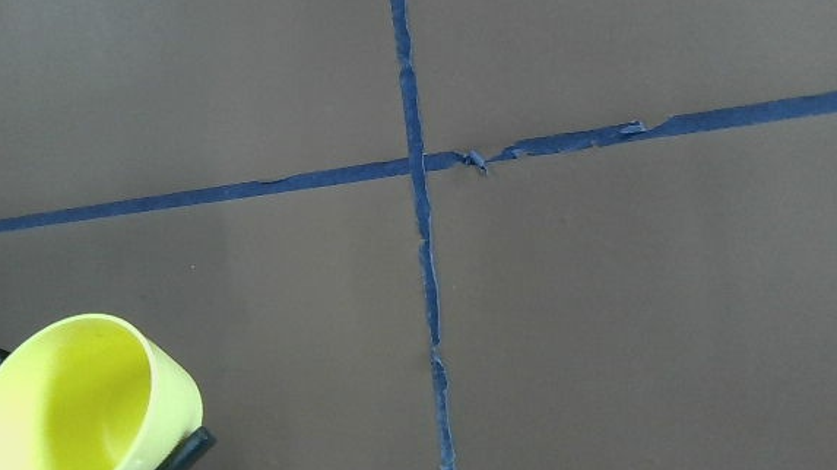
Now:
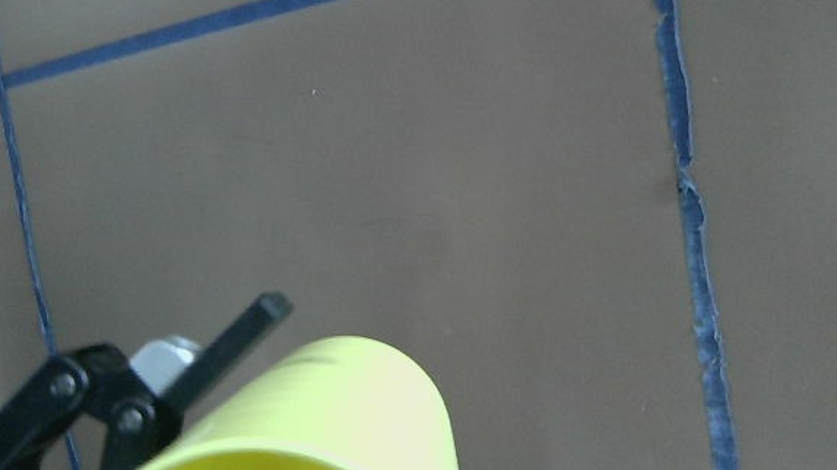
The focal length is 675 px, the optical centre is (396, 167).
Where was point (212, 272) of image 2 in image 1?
hidden
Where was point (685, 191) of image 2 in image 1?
[435, 364]
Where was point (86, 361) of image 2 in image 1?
moved
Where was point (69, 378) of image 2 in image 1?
moved
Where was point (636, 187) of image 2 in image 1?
[404, 358]
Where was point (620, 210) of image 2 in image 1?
[393, 375]
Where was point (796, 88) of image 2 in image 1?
[501, 298]
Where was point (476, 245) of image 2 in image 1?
[298, 394]
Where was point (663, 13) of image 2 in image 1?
[423, 238]
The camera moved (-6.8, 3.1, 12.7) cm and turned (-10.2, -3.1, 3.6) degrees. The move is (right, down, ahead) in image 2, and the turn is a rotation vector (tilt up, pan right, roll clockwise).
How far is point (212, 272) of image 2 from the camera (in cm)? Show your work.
In image 1: hidden, so can't triangulate
Depth by eye ≈ 38.2 cm
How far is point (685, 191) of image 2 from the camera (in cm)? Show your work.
In image 1: (435, 364)
Lens distortion: small
With the camera's turn undone = (435, 364) rotated by (10.2, 3.1, -3.6) degrees = (478, 236)
Disparity in x = 478 - 685 = -207 px
Pixels from centre = 478 - 396 = 82 px
Depth = (focal length · move right - pixels from centre · move ahead) / disparity = (675 · (-6.8) - 82 · 12.7) / (-207) = (-4590 - 1041.4) / (-207) = -5631.4 / (-207) = 27.2 cm
